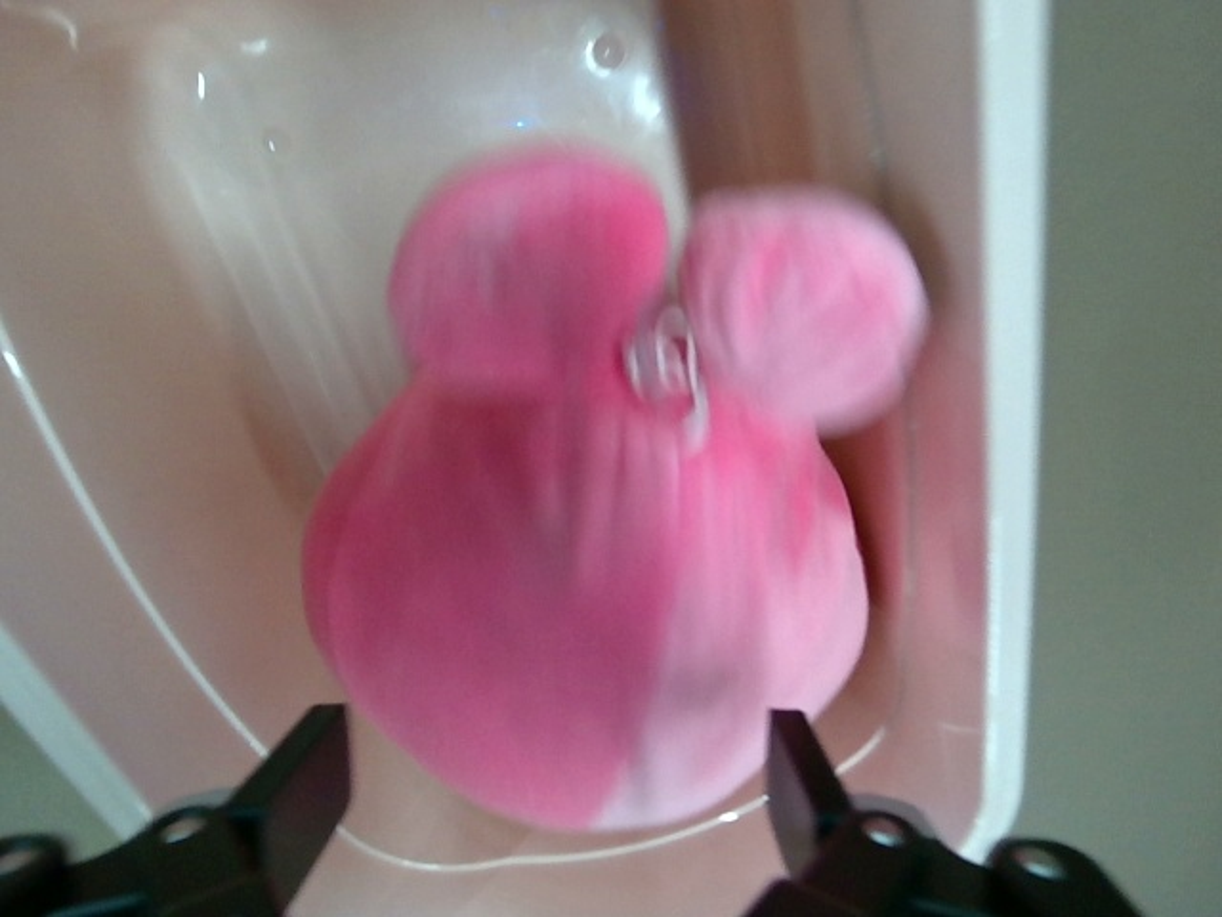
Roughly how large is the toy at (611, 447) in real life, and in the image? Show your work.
Real size ≈ 16.1 cm
Edge pixels: (539, 824), (658, 203)
Apparent size = √((658 - 539)² + (824 - 203)²) = 632 px
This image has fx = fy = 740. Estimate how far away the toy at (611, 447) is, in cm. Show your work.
Distance from the camera = focal length × real size / apparent size = 740 × 16.1 / 632 = 18.9 cm
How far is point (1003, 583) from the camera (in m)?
0.180
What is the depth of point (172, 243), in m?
0.250
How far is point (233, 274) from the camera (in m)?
0.259
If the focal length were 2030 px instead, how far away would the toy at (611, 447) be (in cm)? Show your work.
Distance from the camera = focal length × real size / apparent size = 2030 × 16.1 / 632 = 51.7 cm
